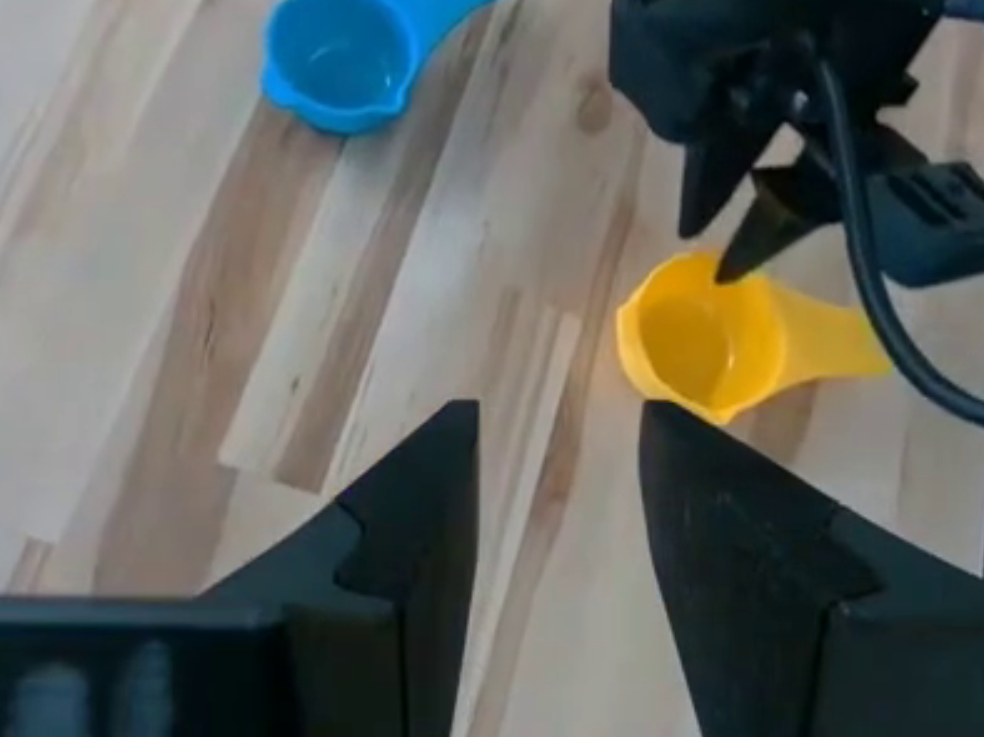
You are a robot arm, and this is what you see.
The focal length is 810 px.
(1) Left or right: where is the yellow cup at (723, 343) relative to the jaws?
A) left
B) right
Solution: B) right
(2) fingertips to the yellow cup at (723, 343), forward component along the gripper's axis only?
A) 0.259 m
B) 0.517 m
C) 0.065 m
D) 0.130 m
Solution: A) 0.259 m
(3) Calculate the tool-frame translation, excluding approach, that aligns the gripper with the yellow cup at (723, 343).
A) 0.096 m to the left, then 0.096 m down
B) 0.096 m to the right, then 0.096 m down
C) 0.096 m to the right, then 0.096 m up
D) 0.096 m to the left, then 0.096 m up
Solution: B) 0.096 m to the right, then 0.096 m down
